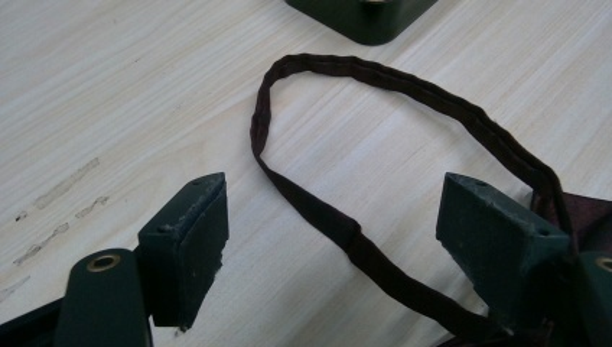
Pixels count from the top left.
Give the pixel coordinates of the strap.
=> <376, 80>
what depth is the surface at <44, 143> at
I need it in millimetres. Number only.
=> 188
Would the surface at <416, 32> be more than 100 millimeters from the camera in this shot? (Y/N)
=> Y
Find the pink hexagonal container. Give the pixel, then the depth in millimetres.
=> pink hexagonal container not found
